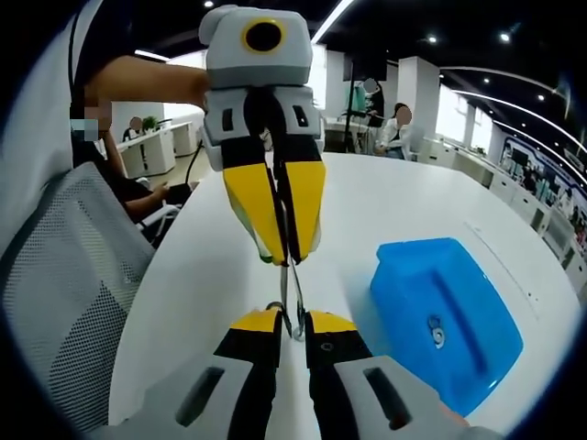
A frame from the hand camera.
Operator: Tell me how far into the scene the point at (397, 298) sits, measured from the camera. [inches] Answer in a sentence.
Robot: Looking through the camera, the point at (397, 298) is about 5.3 in away.
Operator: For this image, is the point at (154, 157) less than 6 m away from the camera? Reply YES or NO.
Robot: YES
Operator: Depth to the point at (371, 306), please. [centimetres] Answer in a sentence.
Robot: Looking through the camera, the point at (371, 306) is about 17.0 cm away.
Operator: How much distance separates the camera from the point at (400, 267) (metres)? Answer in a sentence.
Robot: The point at (400, 267) has a depth from the camera of 0.179 m.
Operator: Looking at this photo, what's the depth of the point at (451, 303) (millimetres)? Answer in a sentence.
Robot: The point at (451, 303) sits 155 mm from the camera.
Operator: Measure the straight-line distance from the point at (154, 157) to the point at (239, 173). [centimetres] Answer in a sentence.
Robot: A straight line from the point at (154, 157) to the point at (239, 173) would be 348.6 cm long.
